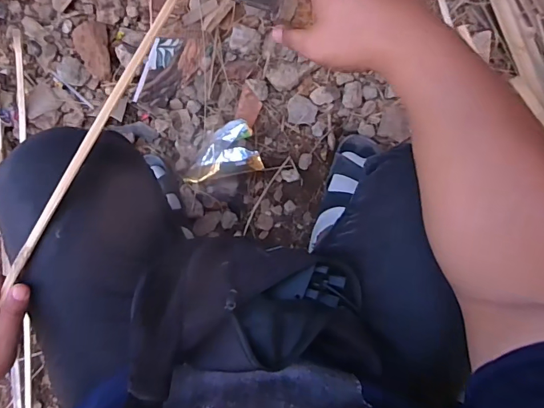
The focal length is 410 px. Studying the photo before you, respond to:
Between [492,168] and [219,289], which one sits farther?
[219,289]

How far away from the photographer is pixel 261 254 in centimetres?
41.7

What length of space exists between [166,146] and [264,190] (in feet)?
0.681

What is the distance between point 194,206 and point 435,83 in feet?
1.746

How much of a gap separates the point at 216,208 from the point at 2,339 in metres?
0.453

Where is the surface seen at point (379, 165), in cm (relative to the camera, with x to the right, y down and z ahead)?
(10.8, -4.0, 44.2)

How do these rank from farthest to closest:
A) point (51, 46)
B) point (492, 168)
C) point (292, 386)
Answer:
point (51, 46) → point (292, 386) → point (492, 168)

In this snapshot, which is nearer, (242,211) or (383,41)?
(383,41)

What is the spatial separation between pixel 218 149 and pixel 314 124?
18.7 centimetres

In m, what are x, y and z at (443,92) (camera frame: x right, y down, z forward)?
(0.117, -0.078, 0.302)

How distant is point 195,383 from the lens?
0.330m

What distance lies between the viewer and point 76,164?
0.362 metres

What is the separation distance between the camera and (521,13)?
726 millimetres

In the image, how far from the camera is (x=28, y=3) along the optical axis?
0.707m

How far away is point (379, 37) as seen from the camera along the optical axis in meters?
0.313

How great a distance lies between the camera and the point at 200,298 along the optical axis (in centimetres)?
34.5

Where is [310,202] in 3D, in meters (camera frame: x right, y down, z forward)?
(0.070, -0.002, 0.801)

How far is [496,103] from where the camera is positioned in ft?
0.964

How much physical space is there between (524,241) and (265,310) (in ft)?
0.617

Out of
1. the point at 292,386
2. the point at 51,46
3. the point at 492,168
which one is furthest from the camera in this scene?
the point at 51,46

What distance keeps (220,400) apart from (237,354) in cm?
3.6

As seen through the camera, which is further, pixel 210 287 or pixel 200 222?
pixel 200 222

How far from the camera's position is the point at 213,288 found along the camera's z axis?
356 mm
